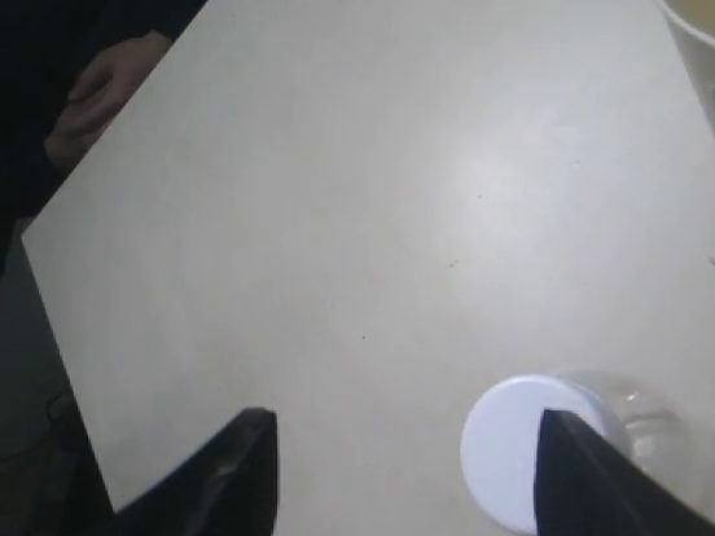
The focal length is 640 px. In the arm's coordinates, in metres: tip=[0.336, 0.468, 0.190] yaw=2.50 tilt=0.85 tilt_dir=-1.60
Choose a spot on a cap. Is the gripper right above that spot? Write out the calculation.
Cap: at (508, 452)
Spot straight below the gripper: (504, 462)
Error right in the image ≈ 0.001 m
Error up in the image ≈ 0.002 m
Image right, in the arm's axes = (cos(yaw), sin(yaw)) = (cos(2.50), sin(2.50)) = (-0.801, 0.598)
Image up, in the arm's axes = (-sin(yaw), cos(yaw)) = (-0.598, -0.801)
Move = error right * image right + error up * image up = 0.001 * (-0.801, 0.598) + 0.002 * (-0.598, -0.801) = (-0.002, -0.001) m
Target = tip + move = (0.336, 0.468) + (-0.002, -0.001) = (0.334, 0.467) m
Length of the move = sqrt((-0.002)^2 + (-0.001)^2) = 0.002 m
Lined up (within 0.02 m)? 0.002 < 0.02, so yes
